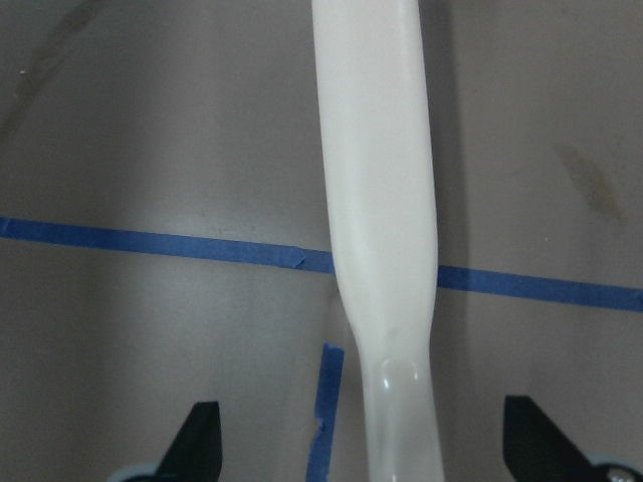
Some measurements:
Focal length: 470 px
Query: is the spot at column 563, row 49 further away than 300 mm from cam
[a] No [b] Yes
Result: [a]
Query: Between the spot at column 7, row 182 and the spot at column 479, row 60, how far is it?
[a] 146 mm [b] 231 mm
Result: [b]
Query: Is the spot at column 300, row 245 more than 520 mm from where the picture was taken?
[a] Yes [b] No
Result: [b]
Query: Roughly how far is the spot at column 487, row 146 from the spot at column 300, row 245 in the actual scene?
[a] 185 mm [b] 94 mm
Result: [b]
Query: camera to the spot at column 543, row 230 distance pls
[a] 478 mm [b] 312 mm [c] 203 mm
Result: [c]
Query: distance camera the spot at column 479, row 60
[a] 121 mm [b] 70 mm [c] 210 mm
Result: [c]
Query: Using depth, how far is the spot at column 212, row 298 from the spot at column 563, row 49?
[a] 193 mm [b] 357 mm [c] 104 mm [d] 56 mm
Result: [a]
